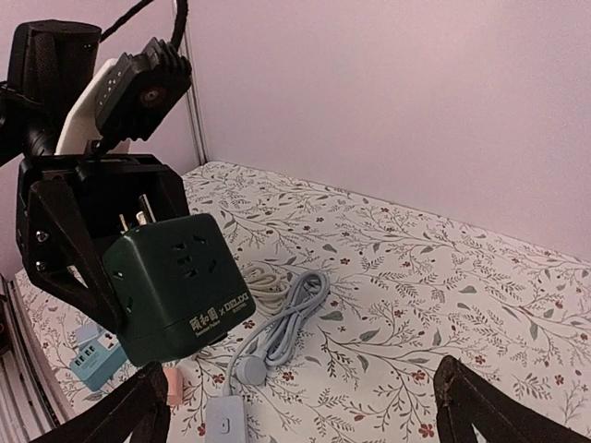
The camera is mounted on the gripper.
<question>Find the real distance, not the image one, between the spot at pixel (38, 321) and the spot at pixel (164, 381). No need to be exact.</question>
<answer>Straight line: 22 inches.</answer>
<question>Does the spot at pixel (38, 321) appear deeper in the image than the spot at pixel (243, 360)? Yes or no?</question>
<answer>yes</answer>
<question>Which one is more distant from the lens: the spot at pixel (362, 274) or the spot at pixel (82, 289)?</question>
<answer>Looks like the spot at pixel (362, 274).</answer>
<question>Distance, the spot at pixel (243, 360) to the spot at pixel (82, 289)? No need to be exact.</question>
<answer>It comes to 10 inches.</answer>
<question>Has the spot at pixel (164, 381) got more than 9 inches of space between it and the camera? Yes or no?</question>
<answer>no</answer>
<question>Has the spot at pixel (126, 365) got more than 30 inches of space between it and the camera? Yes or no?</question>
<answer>no</answer>
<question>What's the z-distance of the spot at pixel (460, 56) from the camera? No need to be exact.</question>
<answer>18 inches, roughly.</answer>
